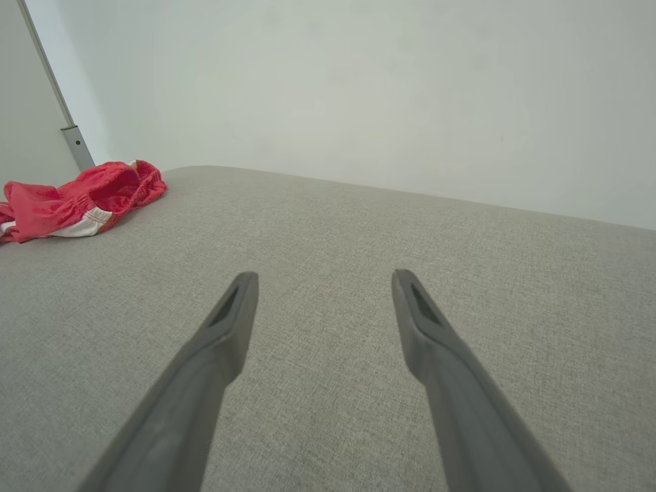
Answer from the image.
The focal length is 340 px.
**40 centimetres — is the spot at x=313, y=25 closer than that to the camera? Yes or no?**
No.

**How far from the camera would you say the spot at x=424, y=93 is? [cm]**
52.3 centimetres.

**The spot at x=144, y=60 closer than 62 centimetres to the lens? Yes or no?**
No.

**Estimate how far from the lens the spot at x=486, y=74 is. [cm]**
47.0 centimetres.

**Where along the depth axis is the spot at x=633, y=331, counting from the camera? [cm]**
19.0 centimetres.

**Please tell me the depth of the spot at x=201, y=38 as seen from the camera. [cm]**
70.0 centimetres.

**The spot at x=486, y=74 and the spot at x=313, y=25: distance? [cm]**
28.9 centimetres.

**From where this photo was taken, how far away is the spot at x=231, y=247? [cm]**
31.7 centimetres.

